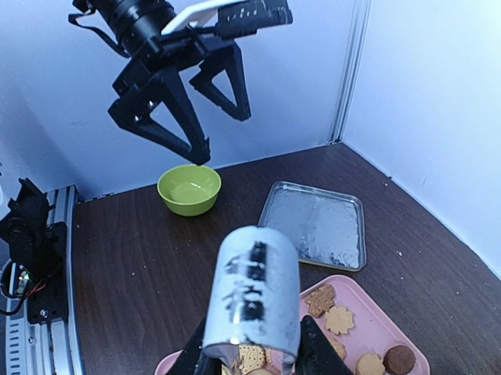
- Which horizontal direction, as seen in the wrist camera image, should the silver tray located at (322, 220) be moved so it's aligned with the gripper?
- left
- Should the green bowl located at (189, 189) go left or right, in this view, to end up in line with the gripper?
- right
